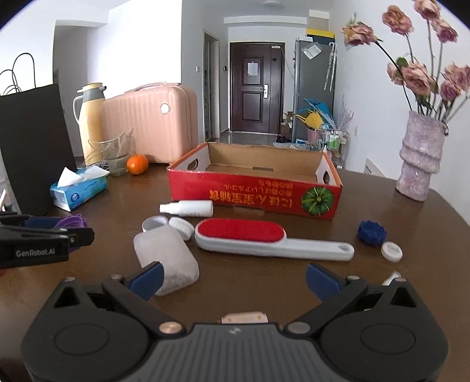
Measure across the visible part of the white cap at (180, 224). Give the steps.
Real size ≈ 3.8 cm
Edges: (173, 217), (191, 236)
Size in pixels = √((191 - 173)² + (236 - 217)²) = 26 px
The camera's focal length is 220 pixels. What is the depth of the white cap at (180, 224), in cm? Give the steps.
Distance from the camera = focal length · real size / size in pixels = 220 · 3.8 / 26 = 32.2 cm
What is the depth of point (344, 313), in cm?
6.5
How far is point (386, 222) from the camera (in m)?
0.375
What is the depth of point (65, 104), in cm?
280.7
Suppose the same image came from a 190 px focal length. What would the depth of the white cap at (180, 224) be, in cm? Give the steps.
Distance from the camera = focal length · real size / size in pixels = 190 · 3.8 / 26 = 27.8 cm
